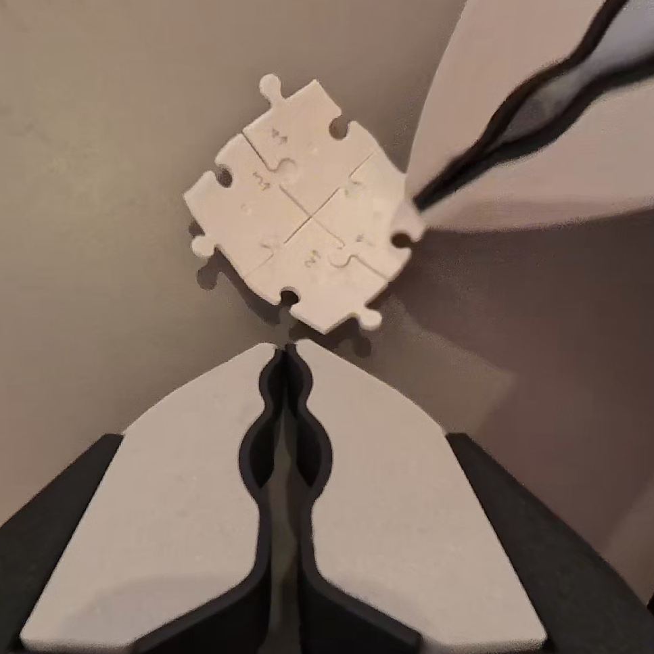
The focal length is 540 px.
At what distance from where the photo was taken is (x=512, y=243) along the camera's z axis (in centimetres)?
17.1

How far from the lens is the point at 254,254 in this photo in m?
0.144

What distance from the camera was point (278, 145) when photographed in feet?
0.492

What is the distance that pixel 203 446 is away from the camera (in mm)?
90

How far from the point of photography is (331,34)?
6.54 inches

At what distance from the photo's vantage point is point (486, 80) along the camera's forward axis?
11.4 cm

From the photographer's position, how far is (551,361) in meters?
0.168

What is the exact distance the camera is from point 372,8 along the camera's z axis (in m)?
0.171

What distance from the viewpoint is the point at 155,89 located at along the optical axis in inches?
5.88
